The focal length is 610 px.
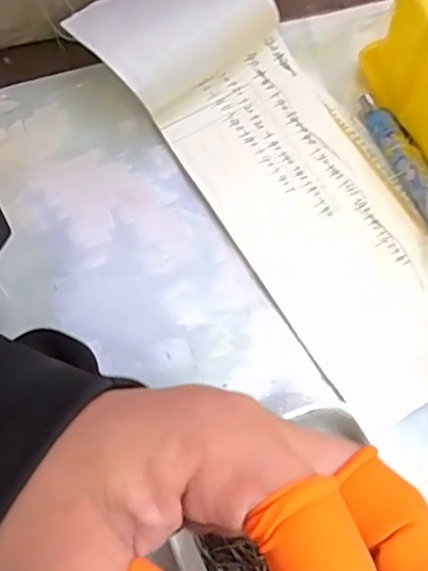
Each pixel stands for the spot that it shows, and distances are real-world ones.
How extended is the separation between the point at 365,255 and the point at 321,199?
33 mm

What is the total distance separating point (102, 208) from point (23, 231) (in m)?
0.037

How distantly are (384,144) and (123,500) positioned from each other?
8.73 inches

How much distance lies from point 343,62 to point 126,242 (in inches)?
5.54

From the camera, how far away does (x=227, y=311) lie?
26.3cm

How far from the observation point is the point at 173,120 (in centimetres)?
28.9

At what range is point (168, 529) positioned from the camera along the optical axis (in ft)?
0.389

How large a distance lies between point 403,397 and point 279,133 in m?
0.134

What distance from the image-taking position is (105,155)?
11.48 inches

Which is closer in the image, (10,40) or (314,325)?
(314,325)

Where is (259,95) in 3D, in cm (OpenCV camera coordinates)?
(2.2, -8.9, 29.3)

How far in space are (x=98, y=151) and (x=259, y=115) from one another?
0.255ft

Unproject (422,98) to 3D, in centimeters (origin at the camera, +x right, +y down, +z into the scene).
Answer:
(9.3, -8.3, 27.6)

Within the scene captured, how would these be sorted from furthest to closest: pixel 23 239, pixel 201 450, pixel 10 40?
pixel 10 40, pixel 23 239, pixel 201 450

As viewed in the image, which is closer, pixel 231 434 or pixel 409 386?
pixel 231 434

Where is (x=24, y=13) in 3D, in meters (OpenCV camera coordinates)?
(-0.088, -0.126, 0.294)

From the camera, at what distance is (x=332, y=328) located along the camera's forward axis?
25.7 cm

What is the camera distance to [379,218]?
275mm

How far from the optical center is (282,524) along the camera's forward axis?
10.7 cm

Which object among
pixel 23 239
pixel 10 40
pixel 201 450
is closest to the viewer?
pixel 201 450

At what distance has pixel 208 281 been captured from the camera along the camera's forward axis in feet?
0.882

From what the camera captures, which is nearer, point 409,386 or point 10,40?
point 409,386

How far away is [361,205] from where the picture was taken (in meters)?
0.278
